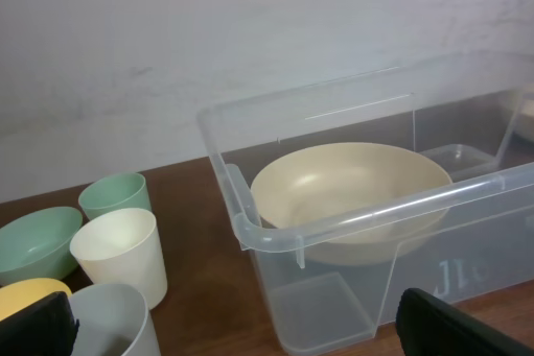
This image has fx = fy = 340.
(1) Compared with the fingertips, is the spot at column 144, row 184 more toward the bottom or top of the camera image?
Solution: The spot at column 144, row 184 is nearer the top of the camera image than the fingertips.
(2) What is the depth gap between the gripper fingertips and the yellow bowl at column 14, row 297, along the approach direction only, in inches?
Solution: 6.6in along the approach axis.
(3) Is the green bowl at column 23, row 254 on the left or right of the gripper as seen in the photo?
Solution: Left!
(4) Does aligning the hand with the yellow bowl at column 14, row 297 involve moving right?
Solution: no
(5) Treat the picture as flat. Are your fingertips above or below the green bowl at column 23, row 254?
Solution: In the picture, the fingertips are below the green bowl at column 23, row 254.
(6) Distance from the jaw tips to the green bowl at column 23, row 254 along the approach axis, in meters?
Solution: Looks like 0.281m.
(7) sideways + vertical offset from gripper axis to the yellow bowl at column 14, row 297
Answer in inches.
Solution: Move the gripper 8.3in to the left and 6.2in down.
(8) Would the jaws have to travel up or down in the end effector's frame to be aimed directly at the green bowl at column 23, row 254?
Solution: For pointing at the green bowl at column 23, row 254, the required vertical shift in the gripper's frame is down.
